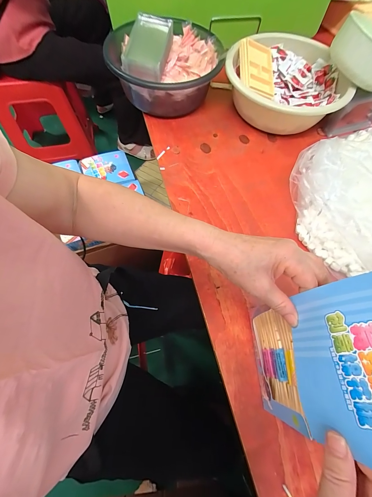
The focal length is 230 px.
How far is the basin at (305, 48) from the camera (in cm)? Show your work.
Endpoints: (232, 86), (356, 87)
Actual size: about 29.6 cm
Apparent size = sqrt((356 - 232)^2 + (87 - 86)^2) = 124 px
Depth = focal length * actual size / apparent size = 230 * 29.6 / 124 = 54.9 cm
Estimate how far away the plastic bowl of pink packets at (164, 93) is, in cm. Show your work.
Endpoints: (103, 55), (226, 55)
Actual size: about 29.5 cm
Apparent size = 226 - 103 = 123 px
Depth = focal length * actual size / apparent size = 230 * 29.5 / 123 = 55.2 cm
